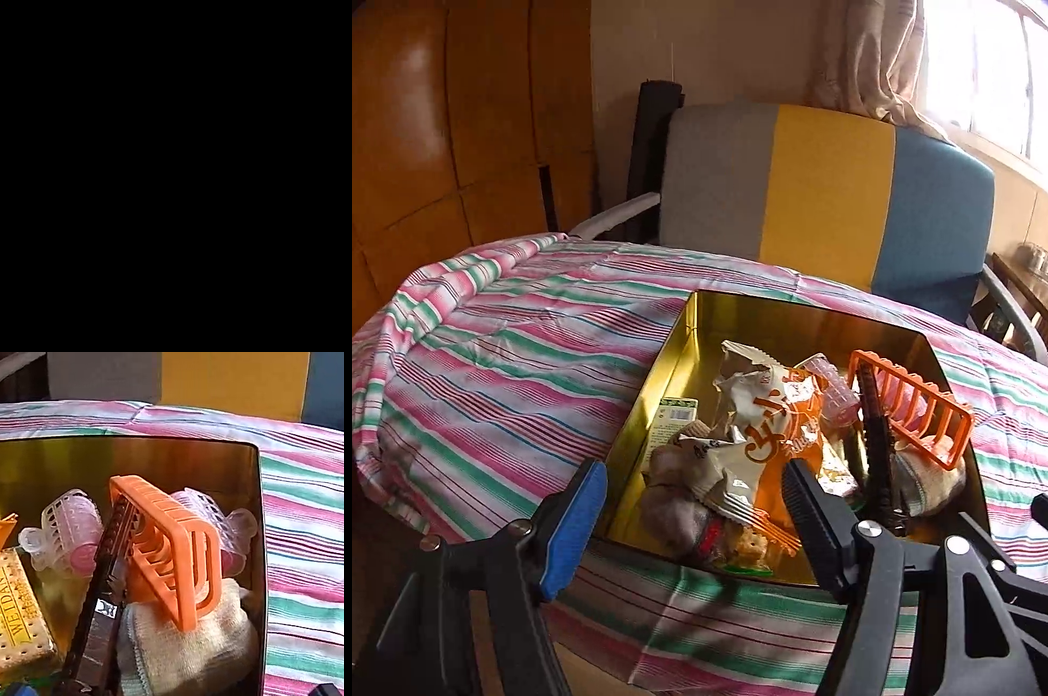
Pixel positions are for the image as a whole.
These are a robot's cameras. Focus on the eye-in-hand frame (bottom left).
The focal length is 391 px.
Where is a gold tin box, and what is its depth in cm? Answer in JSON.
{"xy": [250, 641], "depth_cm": 18.0}
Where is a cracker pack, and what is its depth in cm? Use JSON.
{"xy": [4, 615], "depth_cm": 20.1}
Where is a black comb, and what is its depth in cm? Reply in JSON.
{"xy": [96, 634], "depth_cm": 18.6}
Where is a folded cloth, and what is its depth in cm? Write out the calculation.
Position in the image: (190, 648)
Opposite edges: (118, 663), (254, 629)
Apparent span = √((254 - 118)² + (663 - 629)²) = 140 px
Physical span ≈ 6.7 cm
Depth = focal length · physical span / apparent span = 391 · 6.7 / 140 = 18.7 cm
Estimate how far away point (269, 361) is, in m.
0.807
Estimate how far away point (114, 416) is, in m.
0.454
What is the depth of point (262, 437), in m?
0.393
